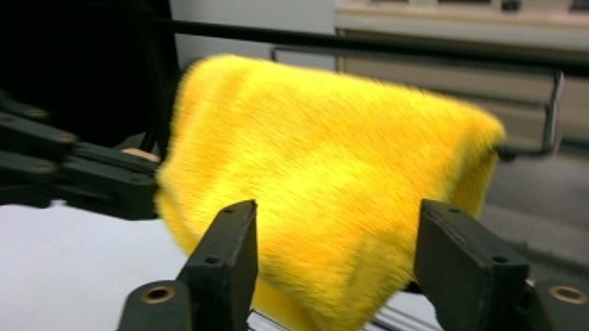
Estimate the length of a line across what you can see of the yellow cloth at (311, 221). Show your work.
Real span ~ 11.3 cm
Edges: (283, 325), (351, 76)
Span in pixels = sqrt((351 - 283)**2 + (325 - 76)**2) = 258 px
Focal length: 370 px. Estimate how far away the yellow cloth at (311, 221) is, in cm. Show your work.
Depth = focal length * real span / span in pixels = 370 * 11.3 / 258 = 16.2 cm
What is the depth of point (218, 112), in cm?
17.3
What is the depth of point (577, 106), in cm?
113.3
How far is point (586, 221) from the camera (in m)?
1.475
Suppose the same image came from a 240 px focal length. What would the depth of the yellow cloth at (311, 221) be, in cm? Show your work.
Depth = focal length * real span / span in pixels = 240 * 11.3 / 258 = 10.5 cm
